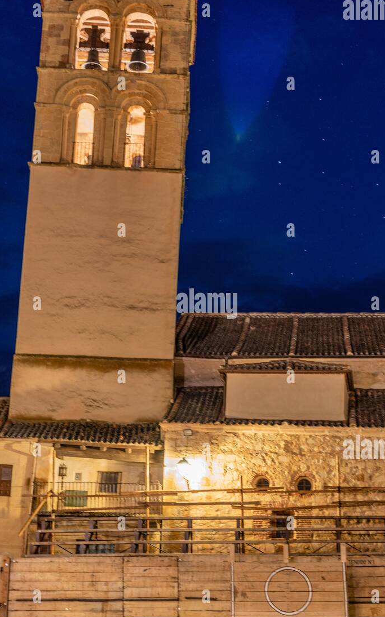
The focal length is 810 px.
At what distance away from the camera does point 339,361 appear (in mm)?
25869

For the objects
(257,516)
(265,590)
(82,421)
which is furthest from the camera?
(82,421)

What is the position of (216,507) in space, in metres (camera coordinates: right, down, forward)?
(0.67, 5.62, 22.57)

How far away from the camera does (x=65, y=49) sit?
91.8 ft

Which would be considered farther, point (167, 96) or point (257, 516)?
point (167, 96)

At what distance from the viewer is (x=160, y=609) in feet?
56.4

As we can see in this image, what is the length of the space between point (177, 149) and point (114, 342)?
688 cm

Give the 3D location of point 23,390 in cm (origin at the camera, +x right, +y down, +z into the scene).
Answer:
(-534, 258, 2551)

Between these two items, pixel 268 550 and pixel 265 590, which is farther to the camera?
pixel 268 550

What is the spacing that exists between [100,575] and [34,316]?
10643 mm

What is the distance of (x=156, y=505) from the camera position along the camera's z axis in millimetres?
22241

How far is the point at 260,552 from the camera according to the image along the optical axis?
20.5 m

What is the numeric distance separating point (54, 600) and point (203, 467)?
6766mm

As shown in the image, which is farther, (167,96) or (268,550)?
(167,96)

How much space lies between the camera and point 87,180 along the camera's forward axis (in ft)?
88.3

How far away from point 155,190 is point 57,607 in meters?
14.2

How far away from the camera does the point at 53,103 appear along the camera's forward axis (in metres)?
27.4

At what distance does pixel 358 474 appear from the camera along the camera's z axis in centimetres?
2218

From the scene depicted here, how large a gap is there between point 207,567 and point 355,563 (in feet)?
10.6

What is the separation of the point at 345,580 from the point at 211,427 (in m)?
7.22

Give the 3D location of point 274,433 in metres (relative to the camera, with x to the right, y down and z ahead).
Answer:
(2.34, 3.58, 22.97)

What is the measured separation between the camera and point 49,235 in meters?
26.6

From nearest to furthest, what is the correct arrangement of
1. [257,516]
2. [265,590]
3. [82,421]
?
[265,590] < [257,516] < [82,421]
